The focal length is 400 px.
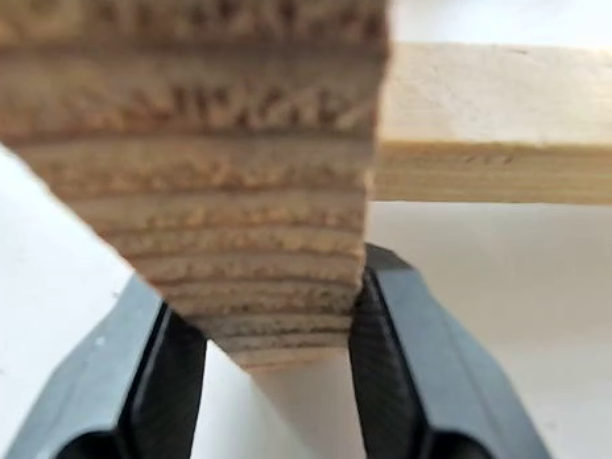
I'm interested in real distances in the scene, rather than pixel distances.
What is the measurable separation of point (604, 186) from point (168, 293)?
0.328ft

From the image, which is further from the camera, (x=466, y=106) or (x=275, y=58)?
(x=466, y=106)

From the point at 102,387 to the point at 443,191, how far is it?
78 mm

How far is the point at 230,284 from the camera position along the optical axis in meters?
0.064

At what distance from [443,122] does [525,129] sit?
0.057 feet

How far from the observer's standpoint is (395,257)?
0.076 meters

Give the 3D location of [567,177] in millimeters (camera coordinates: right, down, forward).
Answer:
(59, -12, 93)

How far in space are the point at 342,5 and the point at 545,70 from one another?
8.5 cm

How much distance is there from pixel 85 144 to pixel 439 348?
5.5 centimetres

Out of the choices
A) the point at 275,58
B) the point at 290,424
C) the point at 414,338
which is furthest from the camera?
the point at 290,424

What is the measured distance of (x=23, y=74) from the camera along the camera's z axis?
0.038 m

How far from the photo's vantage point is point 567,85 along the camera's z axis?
9.6cm

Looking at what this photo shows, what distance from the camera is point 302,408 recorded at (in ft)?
0.301

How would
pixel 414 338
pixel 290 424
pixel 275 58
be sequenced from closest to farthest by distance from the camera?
pixel 275 58 → pixel 414 338 → pixel 290 424

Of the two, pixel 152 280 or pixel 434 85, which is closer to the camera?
pixel 152 280

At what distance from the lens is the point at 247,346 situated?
0.086 metres

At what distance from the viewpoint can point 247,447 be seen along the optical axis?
88 mm

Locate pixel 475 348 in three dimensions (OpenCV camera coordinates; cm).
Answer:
(2.5, 1.8, 6.2)

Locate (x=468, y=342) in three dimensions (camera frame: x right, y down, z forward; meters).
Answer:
(0.025, 0.017, 0.062)

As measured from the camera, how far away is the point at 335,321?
78mm

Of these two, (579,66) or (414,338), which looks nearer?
(414,338)

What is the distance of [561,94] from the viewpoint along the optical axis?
95 millimetres

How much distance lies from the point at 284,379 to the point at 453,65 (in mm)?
86
